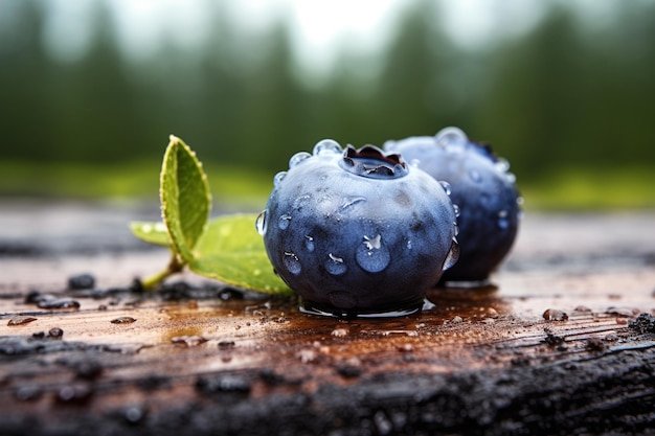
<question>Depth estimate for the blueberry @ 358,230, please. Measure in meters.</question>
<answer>The blueberry @ 358,230 sits about 0.075 meters away.</answer>
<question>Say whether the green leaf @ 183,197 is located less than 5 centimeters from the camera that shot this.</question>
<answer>Nope.</answer>
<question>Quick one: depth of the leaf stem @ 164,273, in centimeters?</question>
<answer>Maybe 8.9 centimeters.</answer>
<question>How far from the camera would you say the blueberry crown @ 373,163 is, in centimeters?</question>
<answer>The camera is 7.9 centimeters from the blueberry crown @ 373,163.</answer>
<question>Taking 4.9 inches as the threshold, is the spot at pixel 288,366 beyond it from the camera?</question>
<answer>Nope.</answer>
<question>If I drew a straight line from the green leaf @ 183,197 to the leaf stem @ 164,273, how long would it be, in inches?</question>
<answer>0.3 inches</answer>
